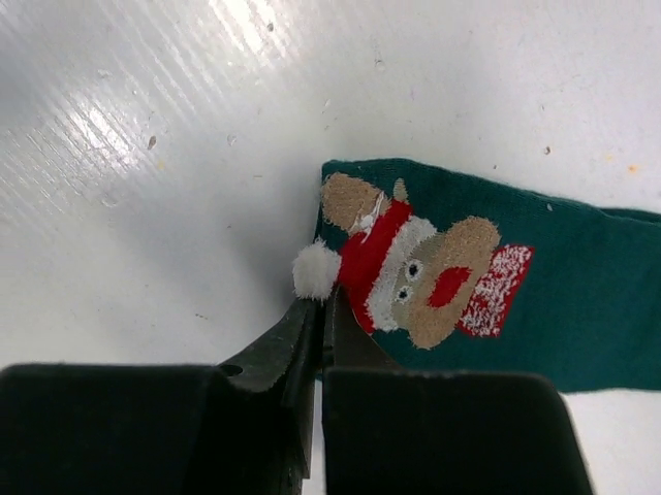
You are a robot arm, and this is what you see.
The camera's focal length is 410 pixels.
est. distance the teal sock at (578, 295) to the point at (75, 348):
19.6 cm.
